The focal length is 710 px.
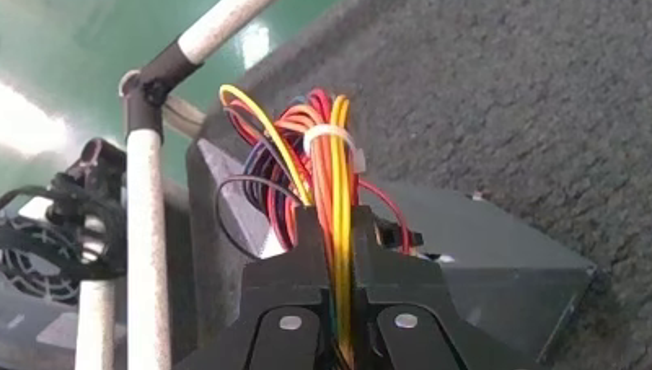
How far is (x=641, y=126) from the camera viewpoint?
1.299 ft

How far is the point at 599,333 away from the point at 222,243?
0.953 ft

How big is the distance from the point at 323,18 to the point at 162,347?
1.024 feet

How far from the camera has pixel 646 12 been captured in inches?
16.67

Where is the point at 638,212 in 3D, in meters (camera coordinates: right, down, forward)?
(0.161, 0.015, 0.376)

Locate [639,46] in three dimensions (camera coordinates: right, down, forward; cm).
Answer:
(17.8, -7.8, 41.7)

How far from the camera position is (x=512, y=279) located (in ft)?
1.066

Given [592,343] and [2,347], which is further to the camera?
[2,347]

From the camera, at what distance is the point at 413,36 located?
1.776ft

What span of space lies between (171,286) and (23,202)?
0.449ft

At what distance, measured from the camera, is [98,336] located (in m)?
0.525

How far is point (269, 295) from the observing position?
130 mm

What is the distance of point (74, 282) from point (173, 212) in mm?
99

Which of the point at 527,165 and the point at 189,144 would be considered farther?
the point at 189,144

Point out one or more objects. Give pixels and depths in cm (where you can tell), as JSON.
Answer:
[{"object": "power supply", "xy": [483, 271]}, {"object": "white rail", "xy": [144, 261], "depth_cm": 51.5}]

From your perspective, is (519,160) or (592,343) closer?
(592,343)

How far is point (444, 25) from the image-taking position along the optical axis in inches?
20.66

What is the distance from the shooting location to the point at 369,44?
0.569 meters
